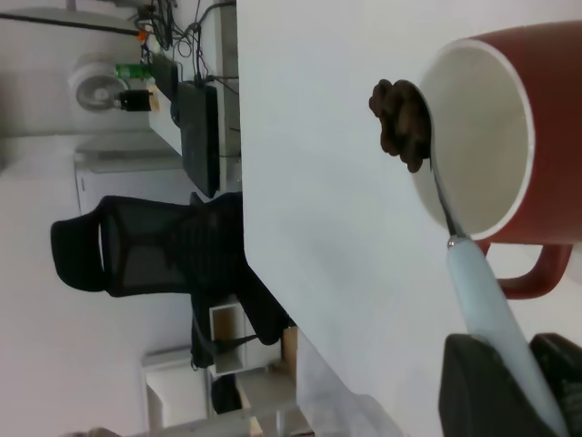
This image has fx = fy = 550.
Give an estimate of the distance between the office chair at (x=146, y=256) and the red cup at (x=509, y=137).
A: 1.82m
B: 3.83m
C: 8.06m
D: 0.86m
-> A
Hey, which is nearer the camera, the red cup at (x=509, y=137) or the office chair at (x=146, y=256)?
A: the red cup
B: the office chair
-> A
distance camera point (x=47, y=230)
A: 0.75m
B: 2.41m
C: 1.35m
-> B
Next, the distance between point (x=224, y=126) and point (x=279, y=62).
A: 0.59m
B: 0.39m
-> A
the depth at point (x=567, y=345)?
A: 0.16m
B: 0.11m
C: 0.08m
D: 0.23m
-> B
